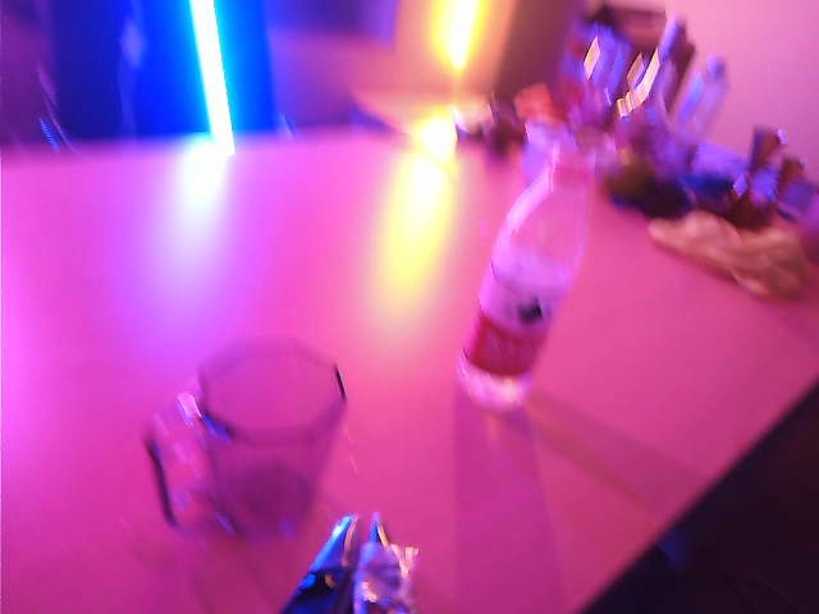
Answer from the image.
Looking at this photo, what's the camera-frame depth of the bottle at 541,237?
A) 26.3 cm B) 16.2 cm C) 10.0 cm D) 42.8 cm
D

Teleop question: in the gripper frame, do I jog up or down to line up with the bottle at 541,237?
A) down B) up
A

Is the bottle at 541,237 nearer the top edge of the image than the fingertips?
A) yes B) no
A

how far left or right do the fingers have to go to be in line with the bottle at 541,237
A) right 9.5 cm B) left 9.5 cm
A

